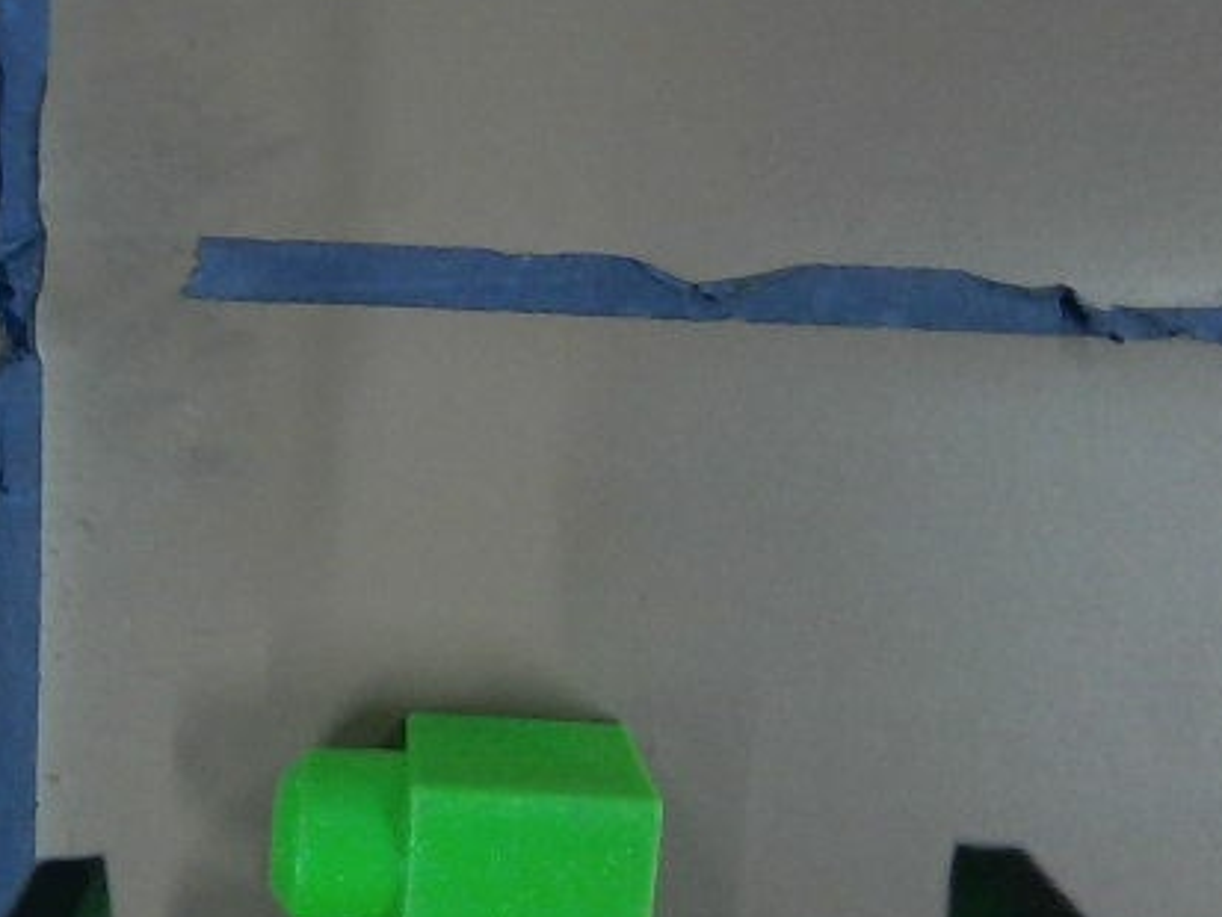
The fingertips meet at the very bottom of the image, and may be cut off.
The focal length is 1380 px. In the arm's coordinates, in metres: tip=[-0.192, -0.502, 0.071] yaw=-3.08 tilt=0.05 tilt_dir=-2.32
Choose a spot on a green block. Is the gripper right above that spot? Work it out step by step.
Green block: pixel (468, 874)
Where the gripper would land: (484, 733)
Offset right in the image ≈ -0.004 m
Offset up in the image ≈ -0.017 m
Image right, in the arm's axes = (cos(yaw), sin(yaw)) = (cos(-3.08), sin(-3.08)) = (-0.998, -0.062)
Image up, in the arm's axes = (-sin(yaw), cos(yaw)) = (0.062, -0.998)
Move = offset right · image right + offset up · image up = -0.004 · (-0.998, -0.062) + (-0.017) · (0.062, -0.998) = (0.003, 0.017) m
Target = tip + move = (-0.192, -0.502) + (0.003, 0.017) = (-0.189, -0.485) m
Distance to move = √(0.003² + 0.017²) = 0.017 m
Lined up (within 0.02 m)? 0.017 < 0.02, so yes
